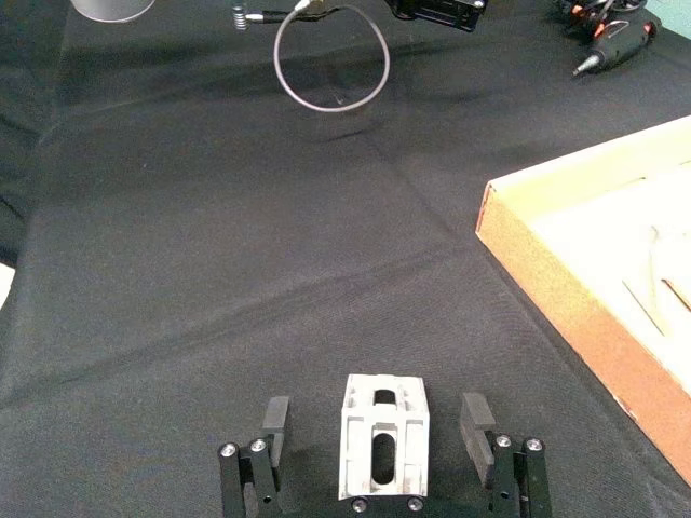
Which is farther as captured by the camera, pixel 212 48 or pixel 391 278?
pixel 212 48

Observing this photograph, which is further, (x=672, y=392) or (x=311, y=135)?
(x=311, y=135)

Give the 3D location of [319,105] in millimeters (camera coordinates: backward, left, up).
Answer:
(-359, 22, 131)

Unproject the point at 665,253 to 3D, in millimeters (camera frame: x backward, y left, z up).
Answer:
(-246, -187, 4)

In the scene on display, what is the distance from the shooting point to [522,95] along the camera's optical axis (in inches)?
14.30

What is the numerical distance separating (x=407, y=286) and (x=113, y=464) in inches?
6.40

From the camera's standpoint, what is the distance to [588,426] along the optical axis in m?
0.185

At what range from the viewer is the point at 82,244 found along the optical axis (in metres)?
0.263

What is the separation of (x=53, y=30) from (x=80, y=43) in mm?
358

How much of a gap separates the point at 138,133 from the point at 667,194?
387mm

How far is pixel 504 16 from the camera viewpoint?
46.7cm

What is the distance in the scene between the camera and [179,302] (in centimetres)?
23.3

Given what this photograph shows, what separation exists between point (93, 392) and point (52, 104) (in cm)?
29.5

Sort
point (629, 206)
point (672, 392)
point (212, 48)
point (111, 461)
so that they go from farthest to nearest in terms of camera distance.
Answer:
point (212, 48), point (629, 206), point (111, 461), point (672, 392)

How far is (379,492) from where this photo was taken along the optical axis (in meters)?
0.163

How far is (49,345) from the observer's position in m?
0.218

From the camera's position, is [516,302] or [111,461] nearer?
[111,461]

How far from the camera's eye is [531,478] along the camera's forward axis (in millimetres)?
123

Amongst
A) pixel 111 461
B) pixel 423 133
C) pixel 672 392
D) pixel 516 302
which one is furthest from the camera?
pixel 423 133

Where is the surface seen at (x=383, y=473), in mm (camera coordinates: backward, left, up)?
(-169, -16, -85)

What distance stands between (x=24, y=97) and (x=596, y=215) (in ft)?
3.018

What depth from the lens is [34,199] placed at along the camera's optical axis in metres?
0.292

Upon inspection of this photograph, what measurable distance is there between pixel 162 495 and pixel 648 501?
19.5 centimetres
